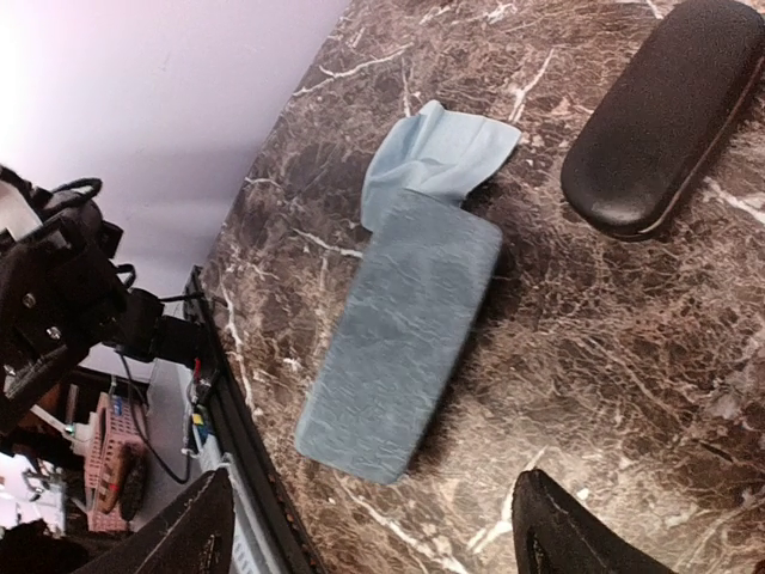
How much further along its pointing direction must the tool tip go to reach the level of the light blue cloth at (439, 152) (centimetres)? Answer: 25.8
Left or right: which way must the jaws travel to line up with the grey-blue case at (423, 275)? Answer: right
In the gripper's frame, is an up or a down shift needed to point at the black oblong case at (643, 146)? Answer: up
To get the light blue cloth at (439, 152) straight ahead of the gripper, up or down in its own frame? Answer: up
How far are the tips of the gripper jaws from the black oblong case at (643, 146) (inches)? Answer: 7.1
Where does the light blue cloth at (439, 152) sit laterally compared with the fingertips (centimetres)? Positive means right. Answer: 5.1
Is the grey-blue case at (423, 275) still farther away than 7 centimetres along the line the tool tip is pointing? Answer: yep
